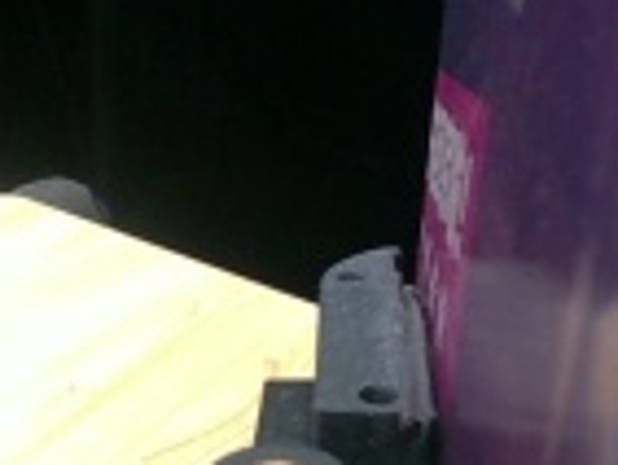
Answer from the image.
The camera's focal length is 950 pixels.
Q: Estimate the real-world distance between pixel column 59, row 54 and pixel column 120, row 186.
A: 0.08 metres B: 0.24 metres C: 0.14 metres D: 0.41 metres
A: B
Q: Depth check: which is nearer the camera, pixel column 94, row 300 or pixel column 59, row 54?
A: pixel column 59, row 54 B: pixel column 94, row 300
A: B
Q: Compute the depth of pixel column 76, row 353 in camera coordinates.
A: 0.30 metres B: 0.45 metres
A: B
